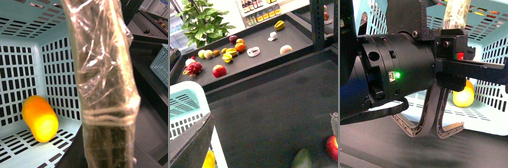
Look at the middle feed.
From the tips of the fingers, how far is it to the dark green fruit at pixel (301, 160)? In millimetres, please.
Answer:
403 millimetres
